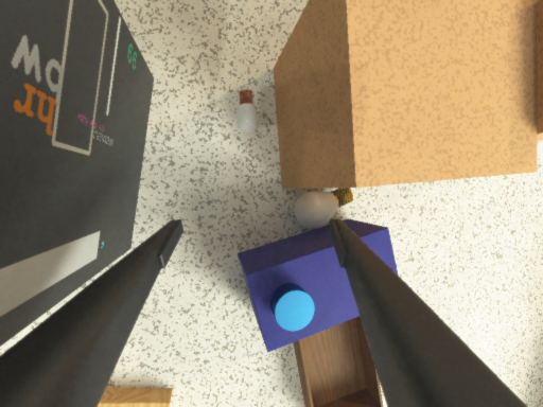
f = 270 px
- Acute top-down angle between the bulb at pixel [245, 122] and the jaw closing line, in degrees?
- 86 degrees.
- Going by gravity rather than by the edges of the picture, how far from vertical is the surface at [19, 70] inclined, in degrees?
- 0 degrees.
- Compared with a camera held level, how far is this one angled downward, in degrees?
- 77 degrees.
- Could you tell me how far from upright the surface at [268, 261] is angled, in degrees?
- 1 degree.
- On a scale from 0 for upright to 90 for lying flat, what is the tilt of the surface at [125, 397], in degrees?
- 2 degrees.
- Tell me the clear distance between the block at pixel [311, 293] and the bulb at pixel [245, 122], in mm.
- 101 millimetres.
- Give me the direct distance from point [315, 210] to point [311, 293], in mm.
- 66 millimetres.
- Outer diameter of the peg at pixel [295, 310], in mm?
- 27 millimetres.
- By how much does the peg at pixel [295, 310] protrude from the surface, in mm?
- 14 millimetres.
